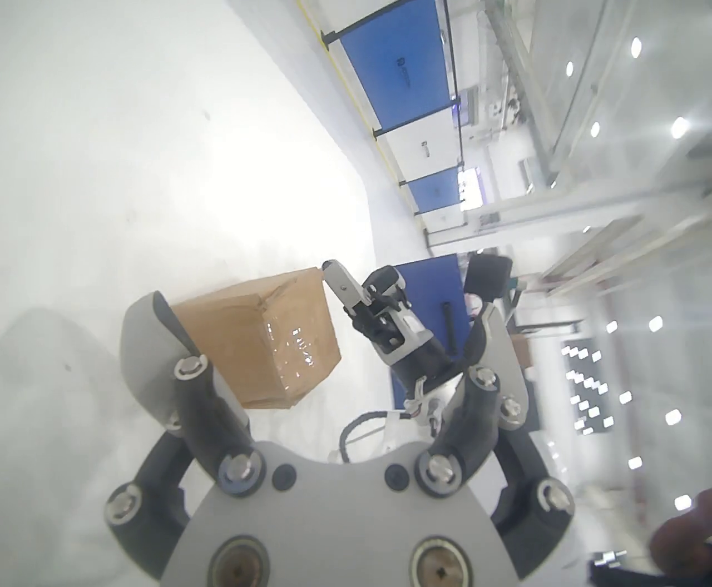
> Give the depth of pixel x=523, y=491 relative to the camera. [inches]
2.7 in.
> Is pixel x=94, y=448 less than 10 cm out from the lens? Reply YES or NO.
NO.
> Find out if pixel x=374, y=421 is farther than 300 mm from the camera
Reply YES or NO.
YES.
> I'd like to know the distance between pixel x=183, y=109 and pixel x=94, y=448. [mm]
253 mm.
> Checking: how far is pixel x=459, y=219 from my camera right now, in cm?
618.8 cm.
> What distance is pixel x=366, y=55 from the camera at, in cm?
271.6 cm.
